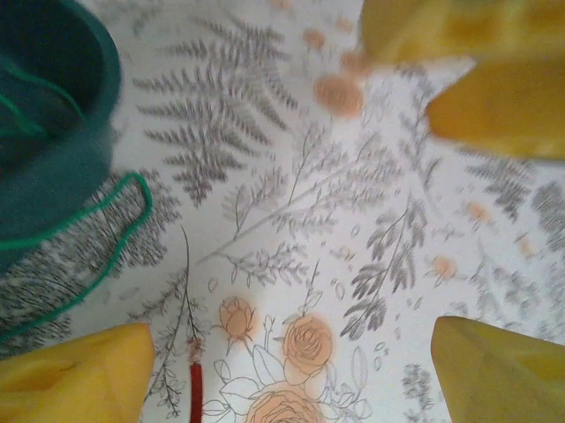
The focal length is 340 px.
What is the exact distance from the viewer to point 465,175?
10.21 inches

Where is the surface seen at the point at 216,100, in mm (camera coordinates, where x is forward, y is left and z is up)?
(221, 44, 72)

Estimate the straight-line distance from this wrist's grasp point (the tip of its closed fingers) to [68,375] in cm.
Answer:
5.2

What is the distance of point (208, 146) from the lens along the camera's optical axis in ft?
0.673

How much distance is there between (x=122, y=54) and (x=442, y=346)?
0.765ft

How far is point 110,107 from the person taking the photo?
12.9cm

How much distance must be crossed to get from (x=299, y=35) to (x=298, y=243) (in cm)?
17.3

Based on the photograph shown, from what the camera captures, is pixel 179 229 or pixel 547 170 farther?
pixel 547 170

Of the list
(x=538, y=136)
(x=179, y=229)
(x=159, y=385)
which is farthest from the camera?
(x=179, y=229)

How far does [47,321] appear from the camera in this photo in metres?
0.147

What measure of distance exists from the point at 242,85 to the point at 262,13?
0.260 ft

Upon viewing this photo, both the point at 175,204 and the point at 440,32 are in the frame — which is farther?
the point at 175,204

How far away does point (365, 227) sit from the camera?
0.214 meters

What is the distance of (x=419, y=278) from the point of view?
0.211 metres

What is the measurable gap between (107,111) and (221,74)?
0.119 meters

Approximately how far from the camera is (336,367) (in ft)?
0.574

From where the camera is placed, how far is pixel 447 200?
0.244m

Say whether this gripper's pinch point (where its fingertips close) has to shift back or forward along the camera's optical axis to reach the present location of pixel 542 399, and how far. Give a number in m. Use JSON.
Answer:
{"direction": "back", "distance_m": 0.038}

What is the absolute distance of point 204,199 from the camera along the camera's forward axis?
19.1 centimetres

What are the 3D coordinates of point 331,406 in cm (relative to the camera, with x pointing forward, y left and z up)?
(16.7, -2.2, -9.5)

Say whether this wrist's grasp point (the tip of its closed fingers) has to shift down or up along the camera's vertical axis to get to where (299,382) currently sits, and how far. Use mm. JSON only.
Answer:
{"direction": "down", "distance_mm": 49}

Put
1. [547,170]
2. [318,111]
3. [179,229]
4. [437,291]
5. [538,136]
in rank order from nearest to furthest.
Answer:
[538,136], [179,229], [437,291], [318,111], [547,170]

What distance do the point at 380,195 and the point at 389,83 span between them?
108mm

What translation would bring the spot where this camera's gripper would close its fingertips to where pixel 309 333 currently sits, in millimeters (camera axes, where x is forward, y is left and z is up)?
(84, -11, -29)

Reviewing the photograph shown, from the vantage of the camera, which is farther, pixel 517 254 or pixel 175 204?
pixel 517 254

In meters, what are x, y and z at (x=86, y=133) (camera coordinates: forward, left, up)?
(0.119, 0.070, 0.027)

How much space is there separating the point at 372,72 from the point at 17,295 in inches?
10.70
